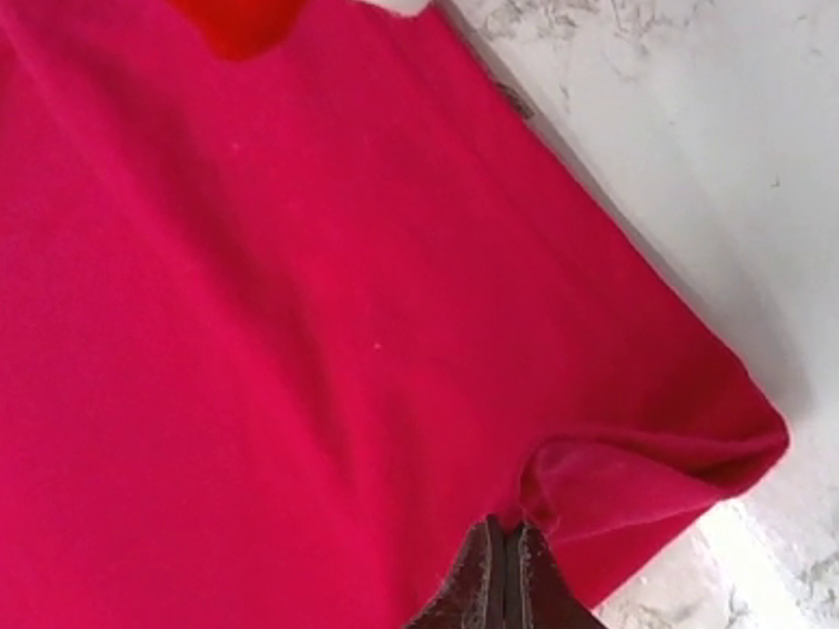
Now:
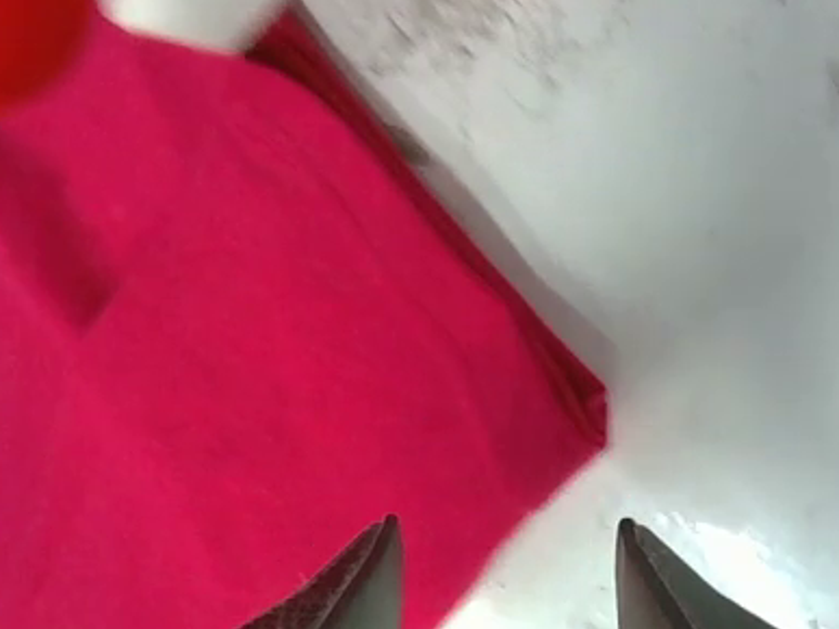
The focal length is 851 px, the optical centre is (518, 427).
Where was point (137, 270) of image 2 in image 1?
[253, 203]
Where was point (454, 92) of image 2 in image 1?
[557, 56]
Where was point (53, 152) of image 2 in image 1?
[176, 97]
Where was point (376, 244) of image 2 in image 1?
[480, 184]
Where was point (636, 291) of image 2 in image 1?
[708, 229]
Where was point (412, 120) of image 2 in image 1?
[518, 79]
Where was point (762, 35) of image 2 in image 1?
[826, 19]
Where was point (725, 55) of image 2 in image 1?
[794, 34]
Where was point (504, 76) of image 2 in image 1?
[602, 44]
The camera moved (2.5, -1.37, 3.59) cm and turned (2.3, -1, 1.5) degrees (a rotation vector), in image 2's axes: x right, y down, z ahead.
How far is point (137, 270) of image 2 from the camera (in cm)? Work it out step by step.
Match in image 1: (253, 203)
Lens distortion: small
Corrected for the turn = (253, 203) rotated by (-2.3, 1, -1.5) degrees = (266, 247)
Disparity in x = 266 − 137 = 129 px
Pixels from centre = 266 − 518 = -252 px
Depth = (focal length × move right − pixels from centre × move ahead) ÷ disparity = (851 × 2.5 − (-252) × 3.59) ÷ 129 = (2127.5 − (-904.68)) ÷ 129 = 3032.18 ÷ 129 = 23.5 cm
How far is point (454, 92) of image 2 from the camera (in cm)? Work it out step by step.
Match in image 1: (557, 56)
Lens distortion: small
Corrected for the turn = (557, 56) rotated by (-2.3, 1, -1.5) degrees = (562, 95)
Disparity in x = 562 − 454 = 108 px
Pixels from centre = 562 − 518 = 44 px
Depth = (focal length × move right − pixels from centre × move ahead) ÷ disparity = (851 × 2.5 − 44 × 3.59) ÷ 108 = (2127.5 − 157.96) ÷ 108 = 1969.54 ÷ 108 = 18.2 cm
